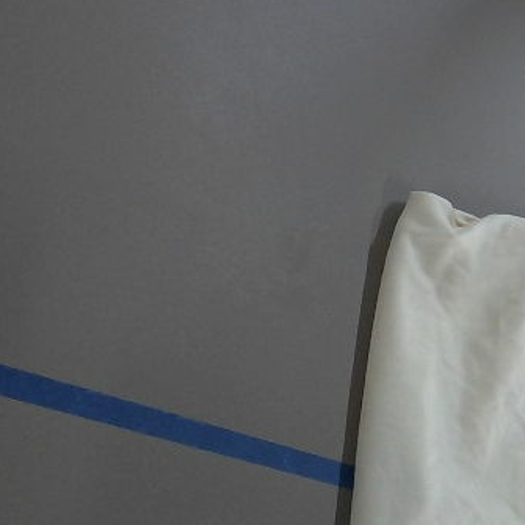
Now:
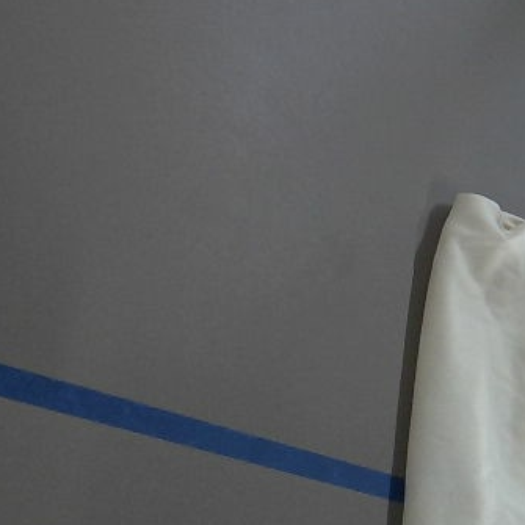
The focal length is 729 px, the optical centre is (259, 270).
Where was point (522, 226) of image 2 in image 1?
[474, 223]
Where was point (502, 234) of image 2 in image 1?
[453, 231]
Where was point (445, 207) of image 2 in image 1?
[399, 205]
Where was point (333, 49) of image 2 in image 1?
[290, 50]
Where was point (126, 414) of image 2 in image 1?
[79, 401]
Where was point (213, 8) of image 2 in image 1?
[172, 9]
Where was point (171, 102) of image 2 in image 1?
[128, 100]
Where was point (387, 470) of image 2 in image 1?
[338, 458]
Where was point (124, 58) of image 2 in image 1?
[82, 57]
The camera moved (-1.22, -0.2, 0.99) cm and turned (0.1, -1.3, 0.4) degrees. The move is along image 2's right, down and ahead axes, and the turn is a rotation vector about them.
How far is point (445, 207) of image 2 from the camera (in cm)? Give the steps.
In image 1: (399, 205)
Lens distortion: small
Without the rotation = (399, 205) rotated by (-0.1, 1.3, -0.4) degrees = (416, 205)
Shift in x = 416 - 445 = -29 px
Pixels from centre = 416 - 259 = 157 px
Depth = (focal length * move right - pixels from centre * move ahead) / shift = (729 * (-1.22) - 157 * 0.99) / (-29) = (-889.38 - 155.43) / (-29) = -1044.81 / (-29) = 36.0 cm
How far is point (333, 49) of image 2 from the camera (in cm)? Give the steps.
In image 1: (290, 50)
Lens distortion: small
Without the rotation = (290, 50) rotated by (-0.1, 1.3, -0.4) degrees = (305, 51)
Shift in x = 305 - 333 = -28 px
Pixels from centre = 305 - 259 = 46 px
Depth = (focal length * move right - pixels from centre * move ahead) / shift = (729 * (-1.22) - 46 * 0.99) / (-28) = (-889.38 - 45.54) / (-28) = -934.92 / (-28) = 33.4 cm
